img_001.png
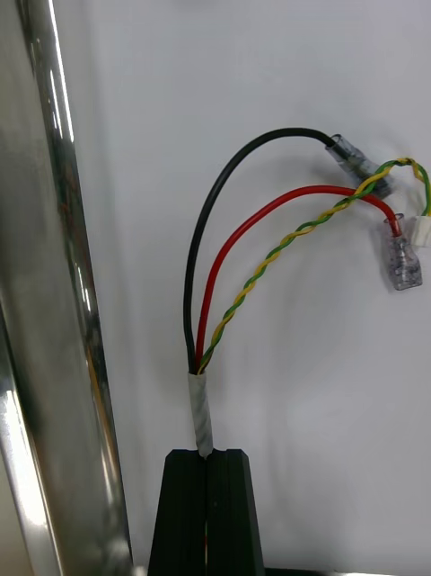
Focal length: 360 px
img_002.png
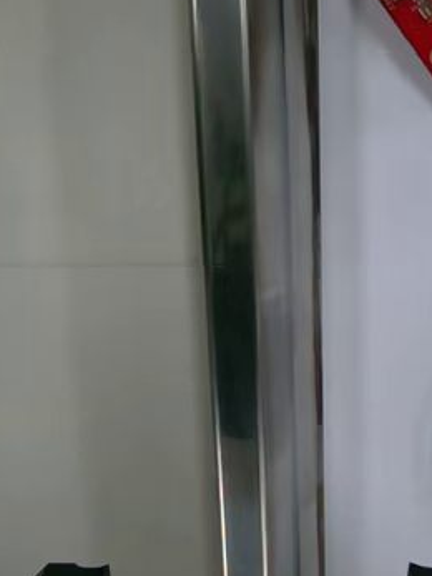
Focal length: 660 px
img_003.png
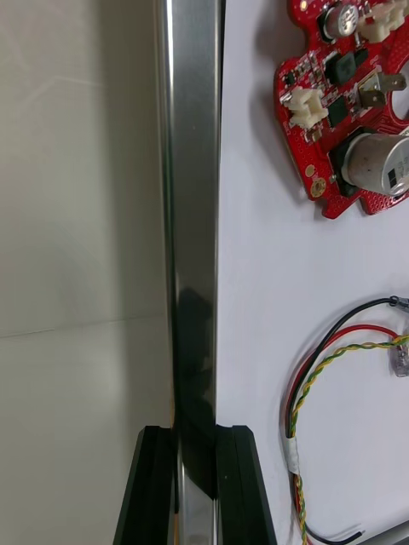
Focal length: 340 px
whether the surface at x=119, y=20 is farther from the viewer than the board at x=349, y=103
no

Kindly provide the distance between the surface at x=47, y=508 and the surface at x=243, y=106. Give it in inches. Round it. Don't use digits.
seven inches

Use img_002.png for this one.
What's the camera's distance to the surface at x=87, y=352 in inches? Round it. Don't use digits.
seven inches

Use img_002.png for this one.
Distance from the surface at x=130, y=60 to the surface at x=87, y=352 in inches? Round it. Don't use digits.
three inches

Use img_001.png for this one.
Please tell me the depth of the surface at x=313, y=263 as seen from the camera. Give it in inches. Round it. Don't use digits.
four inches

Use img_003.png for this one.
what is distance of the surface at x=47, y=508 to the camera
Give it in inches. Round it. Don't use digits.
five inches

